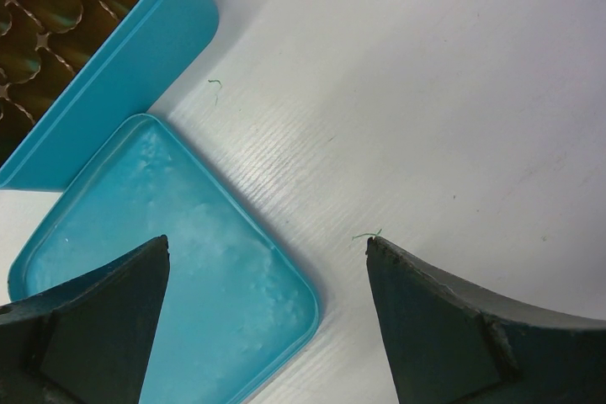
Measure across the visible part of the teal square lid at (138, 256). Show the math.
Actual size ≈ 19.2 cm
Opposite edges: (65, 191), (272, 374)
Size in the image = √((272 - 65)² + (374 - 191)²) = 276 px
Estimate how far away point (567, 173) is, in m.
0.174
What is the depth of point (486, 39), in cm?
18.7
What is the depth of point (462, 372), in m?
0.076
